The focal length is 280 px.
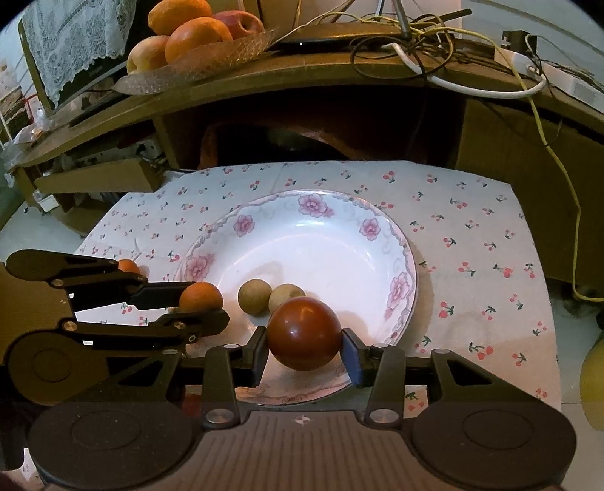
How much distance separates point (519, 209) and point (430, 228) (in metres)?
0.12

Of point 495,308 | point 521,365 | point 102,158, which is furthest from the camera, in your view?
point 102,158

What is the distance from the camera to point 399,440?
4.4cm

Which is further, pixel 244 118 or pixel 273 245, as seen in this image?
pixel 244 118

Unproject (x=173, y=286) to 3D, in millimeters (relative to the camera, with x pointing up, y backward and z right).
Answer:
(-14, -177, -90)

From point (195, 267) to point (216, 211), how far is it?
106 millimetres

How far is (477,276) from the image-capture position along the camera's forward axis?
0.19 metres

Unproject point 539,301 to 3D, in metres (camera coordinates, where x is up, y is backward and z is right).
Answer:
(-0.029, -0.166, 0.190)

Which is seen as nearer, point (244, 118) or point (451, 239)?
point (451, 239)

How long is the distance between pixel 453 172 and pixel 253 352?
28.5 cm

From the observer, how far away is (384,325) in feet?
0.54

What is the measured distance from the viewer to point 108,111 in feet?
1.23

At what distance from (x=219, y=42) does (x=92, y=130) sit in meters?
0.27

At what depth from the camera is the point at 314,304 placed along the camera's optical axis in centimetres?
14.1

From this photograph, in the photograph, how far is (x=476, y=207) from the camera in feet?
0.78

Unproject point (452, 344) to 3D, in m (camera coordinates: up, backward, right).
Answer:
(-0.054, -0.168, 0.102)

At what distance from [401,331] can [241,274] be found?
0.458 feet

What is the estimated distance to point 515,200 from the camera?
0.23 meters

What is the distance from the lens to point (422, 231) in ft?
0.76

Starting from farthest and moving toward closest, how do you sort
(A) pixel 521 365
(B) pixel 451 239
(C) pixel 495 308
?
(B) pixel 451 239
(C) pixel 495 308
(A) pixel 521 365

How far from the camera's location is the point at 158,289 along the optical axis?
0.17 meters

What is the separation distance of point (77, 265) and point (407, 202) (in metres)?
0.28

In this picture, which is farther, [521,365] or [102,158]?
[102,158]
